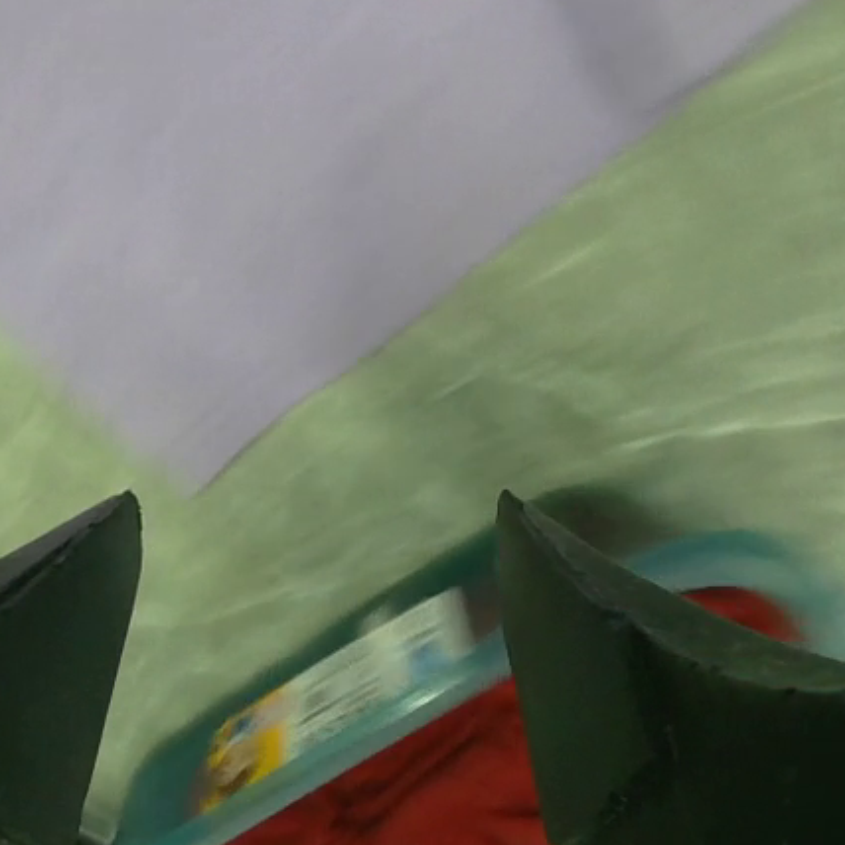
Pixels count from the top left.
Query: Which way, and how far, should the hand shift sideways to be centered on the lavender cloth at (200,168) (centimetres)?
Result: left by 4.1cm
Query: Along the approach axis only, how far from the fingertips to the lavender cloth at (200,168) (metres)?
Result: ~0.137m
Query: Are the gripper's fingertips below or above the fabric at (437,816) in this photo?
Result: above
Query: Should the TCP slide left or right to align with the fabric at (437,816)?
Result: right
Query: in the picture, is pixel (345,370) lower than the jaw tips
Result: no
